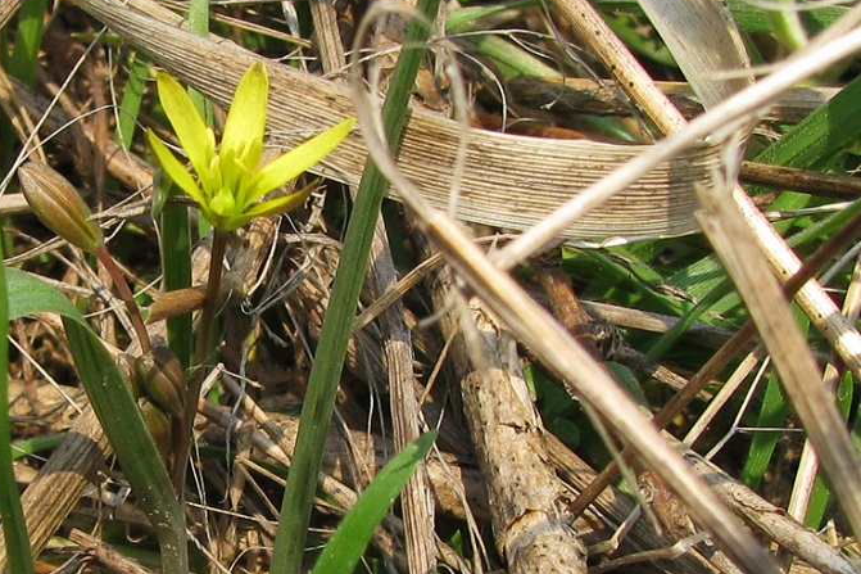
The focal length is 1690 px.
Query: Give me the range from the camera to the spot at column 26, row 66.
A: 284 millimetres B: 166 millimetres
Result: A
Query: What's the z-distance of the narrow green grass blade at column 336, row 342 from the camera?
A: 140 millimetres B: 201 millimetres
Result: B
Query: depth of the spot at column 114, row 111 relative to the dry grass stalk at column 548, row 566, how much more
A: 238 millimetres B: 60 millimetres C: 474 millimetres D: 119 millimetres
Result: B
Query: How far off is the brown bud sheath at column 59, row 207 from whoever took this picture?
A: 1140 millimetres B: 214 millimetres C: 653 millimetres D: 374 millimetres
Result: B
